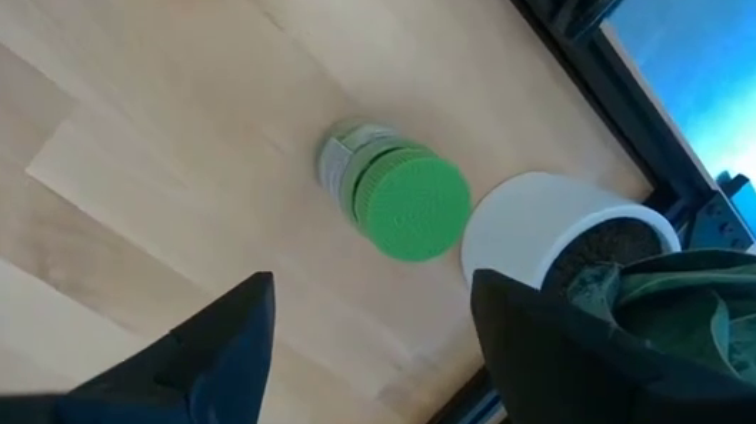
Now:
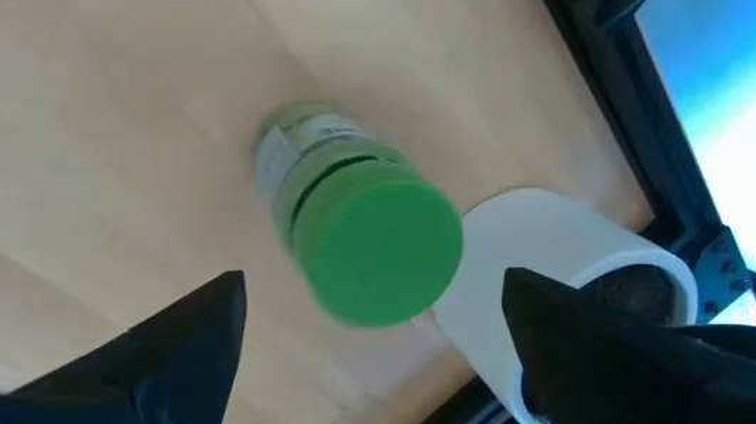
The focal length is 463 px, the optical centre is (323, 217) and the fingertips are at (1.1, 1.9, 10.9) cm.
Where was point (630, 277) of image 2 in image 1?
[618, 230]
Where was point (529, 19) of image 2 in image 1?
[518, 39]
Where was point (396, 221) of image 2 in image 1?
[422, 187]
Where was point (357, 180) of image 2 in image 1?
[395, 162]
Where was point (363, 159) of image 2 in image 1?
[397, 150]
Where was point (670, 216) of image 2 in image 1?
[665, 186]
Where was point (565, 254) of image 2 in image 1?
[558, 215]
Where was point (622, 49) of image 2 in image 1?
[596, 53]
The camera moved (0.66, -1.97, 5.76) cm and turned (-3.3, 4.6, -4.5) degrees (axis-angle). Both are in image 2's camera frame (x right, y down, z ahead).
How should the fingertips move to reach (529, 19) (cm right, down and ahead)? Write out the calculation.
Same point in image 1: (518, 39)
Lens distortion: small
With the camera's turn undone = (518, 39) rotated by (3.3, -4.6, 4.5) degrees = (494, 28)
Shift in x = 494 - 529 = -35 px
Pixels from centre = 494 - 323 = 171 px
Depth = (focal length * move right - pixels from centre * move ahead) / shift = (463 * 0.66 - 171 * 5.76) / (-35) = (305.58 - 984.96) / (-35) = -679.38 / (-35) = 19.4 cm
Right of the camera = (x - centre x) * depth / focal length = (529 - 323) * 19.4 / 463 = 8.6 cm
Down from the camera = (y - centre y) * depth / focal length = (19 - 217) * 19.4 / 463 = -8.3 cm
Offset = (right, down, depth) - fingertips = (8.6, -8.3, 19.4) - (1.1, 1.9, 10.9) = (7.5, -10.2, 8.5) cm
Between the fingers? no
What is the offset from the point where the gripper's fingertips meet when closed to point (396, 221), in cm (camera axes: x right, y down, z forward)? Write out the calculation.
Same point in image 1: (422, 187)
Lens distortion: small
With the camera's turn undone = (422, 187) rotated by (3.3, -4.6, 4.5) degrees = (387, 167)
Shift in y = 167 - 221 = -54 px
Pixels from centre = 167 - 217 = -50 px
Depth = (focal length * move down - pixels from centre * move ahead) / shift = (463 * (-1.97) - (-50) * 5.76) / (-54) = (-912.11 - (-288)) / (-54) = -624.11 / (-54) = 11.6 cm
Right of the camera = (x - centre x) * depth / focal length = (396 - 323) * 11.6 / 463 = 1.8 cm
Down from the camera = (y - centre y) * depth / focal length = (221 - 217) * 11.6 / 463 = 0.1 cm
Offset = (right, down, depth) - fingertips = (1.8, 0.1, 11.6) - (1.1, 1.9, 10.9) = (0.7, -1.8, 0.7) cm
Between the fingers? maybe
